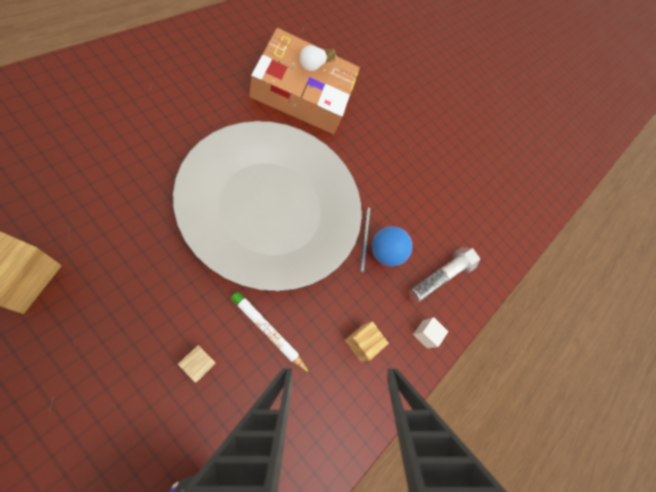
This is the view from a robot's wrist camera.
(1) The cube at column 197, row 364 and the plate at column 267, row 205: which of them is farther from the lens?
Solution: Probably the plate.
(2) The ball at column 392, row 246 and pixel column 115, row 370: which of them is farther from the lens?
Solution: Probably the ball at column 392, row 246.
(3) The block at column 366, row 341 and pixel column 298, row 139: which of them is farther from the lens?
Solution: Probably pixel column 298, row 139.
(4) Pixel column 163, row 245 and pixel column 43, row 9: which of them is farther from the lens?
Solution: Probably pixel column 43, row 9.
(5) Pixel column 164, row 12 and the pen at column 268, row 329: which of them is farther from the lens?
Solution: Probably pixel column 164, row 12.
